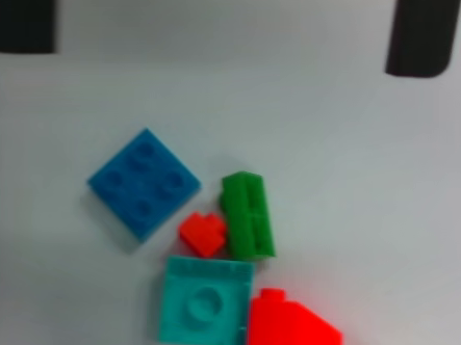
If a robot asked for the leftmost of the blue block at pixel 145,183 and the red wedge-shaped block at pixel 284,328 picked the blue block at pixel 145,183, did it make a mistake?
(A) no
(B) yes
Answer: A
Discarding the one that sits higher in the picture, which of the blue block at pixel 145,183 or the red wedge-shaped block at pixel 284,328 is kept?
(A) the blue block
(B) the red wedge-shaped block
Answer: B
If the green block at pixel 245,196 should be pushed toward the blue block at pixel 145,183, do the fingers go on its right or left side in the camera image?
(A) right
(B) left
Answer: A
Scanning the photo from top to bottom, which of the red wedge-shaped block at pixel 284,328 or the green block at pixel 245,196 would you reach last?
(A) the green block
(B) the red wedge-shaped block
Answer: B
